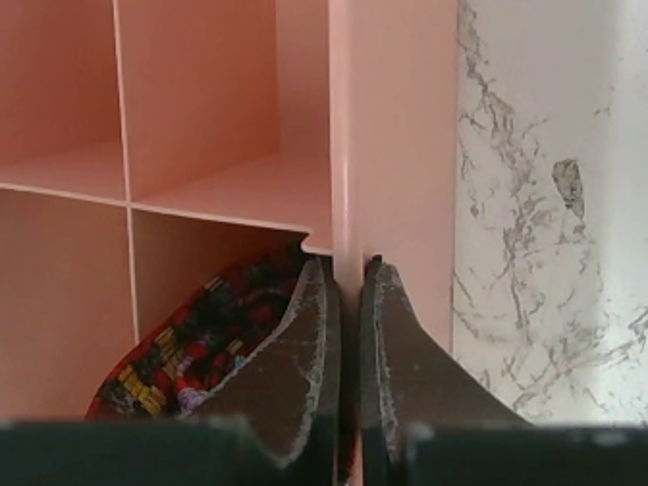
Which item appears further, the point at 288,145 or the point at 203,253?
the point at 288,145

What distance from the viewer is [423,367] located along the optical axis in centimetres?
9.4

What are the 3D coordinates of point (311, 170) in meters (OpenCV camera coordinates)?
(-0.003, -0.019, 0.194)

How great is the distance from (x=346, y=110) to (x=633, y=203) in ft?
0.322

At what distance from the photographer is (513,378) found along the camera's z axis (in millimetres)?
215

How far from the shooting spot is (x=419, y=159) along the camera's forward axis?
166 mm

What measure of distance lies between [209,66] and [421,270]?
0.072 meters

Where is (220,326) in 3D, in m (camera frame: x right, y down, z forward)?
(-0.024, 0.019, 0.180)

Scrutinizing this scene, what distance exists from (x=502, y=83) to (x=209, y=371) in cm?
10.2

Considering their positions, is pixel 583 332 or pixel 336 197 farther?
pixel 583 332

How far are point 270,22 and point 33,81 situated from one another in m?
0.066

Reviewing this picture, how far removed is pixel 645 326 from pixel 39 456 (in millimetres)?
185

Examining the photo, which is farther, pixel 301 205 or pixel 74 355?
pixel 74 355

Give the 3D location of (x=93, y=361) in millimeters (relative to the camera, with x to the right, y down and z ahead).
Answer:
(-68, 35, 230)

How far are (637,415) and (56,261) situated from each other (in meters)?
0.165

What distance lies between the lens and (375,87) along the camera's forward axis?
13.2 centimetres

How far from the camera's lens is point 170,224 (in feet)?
0.593

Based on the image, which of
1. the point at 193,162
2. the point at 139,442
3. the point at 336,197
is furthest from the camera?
the point at 193,162

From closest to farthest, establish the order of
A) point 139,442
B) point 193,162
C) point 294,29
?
point 139,442, point 193,162, point 294,29

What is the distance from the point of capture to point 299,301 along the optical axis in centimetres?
12.3

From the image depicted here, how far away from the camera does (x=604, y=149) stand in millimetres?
185

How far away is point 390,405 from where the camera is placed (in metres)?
0.082

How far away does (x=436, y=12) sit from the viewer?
0.170 meters
